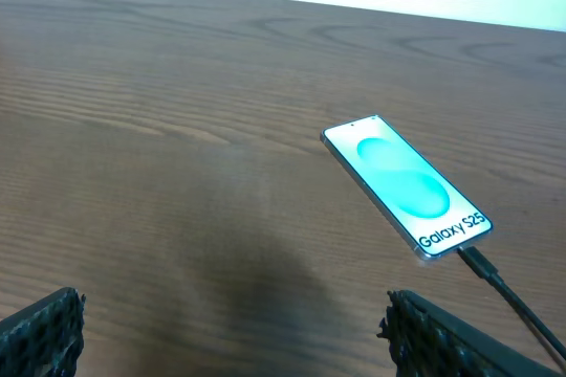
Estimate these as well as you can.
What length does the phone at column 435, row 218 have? 0.144m
